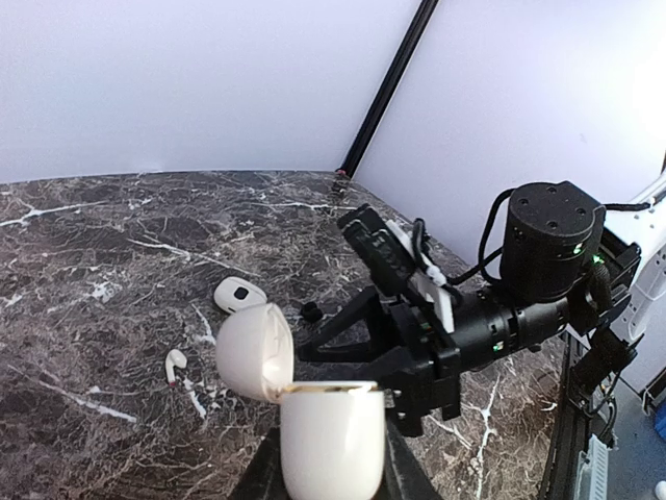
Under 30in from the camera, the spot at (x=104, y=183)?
Yes.
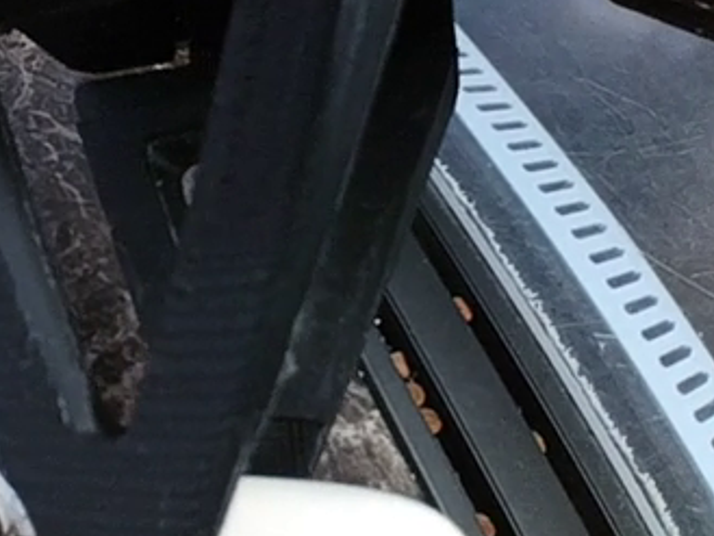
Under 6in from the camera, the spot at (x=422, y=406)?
No.
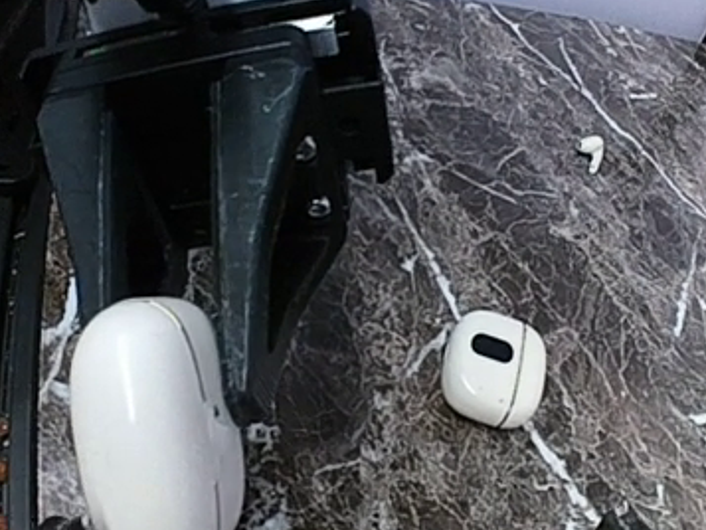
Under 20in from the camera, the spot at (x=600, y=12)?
No.
